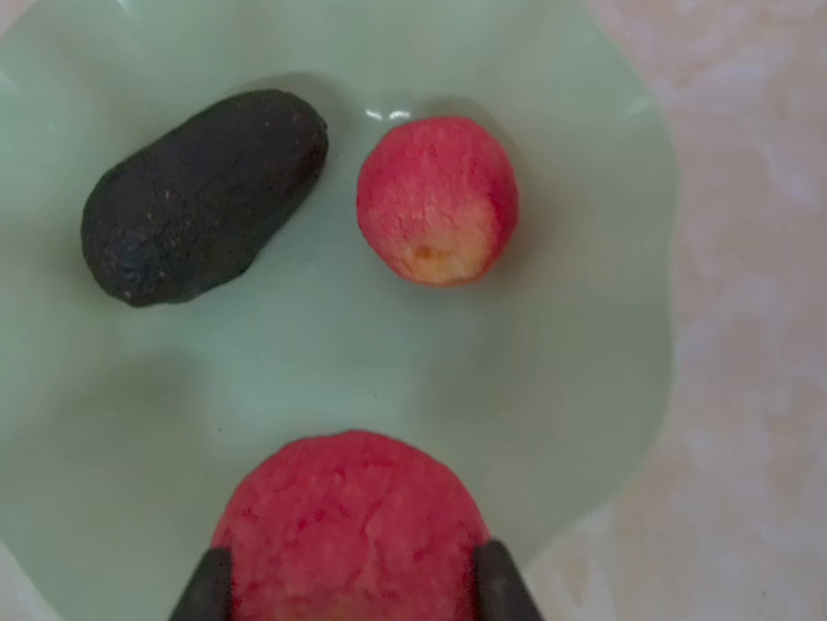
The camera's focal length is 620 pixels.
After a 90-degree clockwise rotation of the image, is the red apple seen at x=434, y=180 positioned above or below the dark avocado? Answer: below
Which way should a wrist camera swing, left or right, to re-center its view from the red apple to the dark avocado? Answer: left
